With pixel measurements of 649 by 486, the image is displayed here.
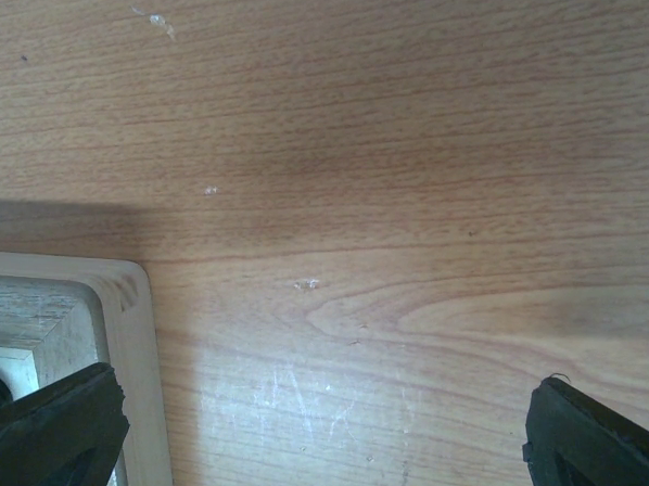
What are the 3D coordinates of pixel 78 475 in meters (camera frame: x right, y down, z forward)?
(-0.048, 0.045, 0.081)

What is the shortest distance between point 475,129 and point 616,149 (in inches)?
1.28

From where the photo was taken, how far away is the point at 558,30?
9.6 cm

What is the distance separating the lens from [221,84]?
11.6 cm

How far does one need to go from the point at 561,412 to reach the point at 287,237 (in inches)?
3.05

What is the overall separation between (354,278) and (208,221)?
0.151 feet

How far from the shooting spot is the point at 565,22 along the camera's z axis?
0.313 ft

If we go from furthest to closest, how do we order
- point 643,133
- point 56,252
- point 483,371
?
point 56,252 → point 483,371 → point 643,133

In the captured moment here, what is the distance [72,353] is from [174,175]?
0.06 meters

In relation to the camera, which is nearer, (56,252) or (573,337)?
(573,337)

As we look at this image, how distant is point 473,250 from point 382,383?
0.156 ft

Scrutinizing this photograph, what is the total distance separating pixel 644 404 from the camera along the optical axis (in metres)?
0.11

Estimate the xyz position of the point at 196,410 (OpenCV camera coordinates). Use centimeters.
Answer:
(-4.3, 5.7, 14.3)

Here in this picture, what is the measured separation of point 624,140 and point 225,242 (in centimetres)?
10.6

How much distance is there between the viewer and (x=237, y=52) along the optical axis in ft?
0.37

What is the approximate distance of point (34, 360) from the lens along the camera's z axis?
11.9cm

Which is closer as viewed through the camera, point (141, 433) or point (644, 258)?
point (644, 258)

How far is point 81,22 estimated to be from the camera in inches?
4.73

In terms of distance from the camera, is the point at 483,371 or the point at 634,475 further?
the point at 483,371

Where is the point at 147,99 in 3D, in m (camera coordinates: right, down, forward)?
(-0.051, -0.041, 0.121)

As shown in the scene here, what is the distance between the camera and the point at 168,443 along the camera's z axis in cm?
14.8

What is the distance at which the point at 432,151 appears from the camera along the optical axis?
0.11 m

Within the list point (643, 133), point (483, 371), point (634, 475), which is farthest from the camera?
point (483, 371)
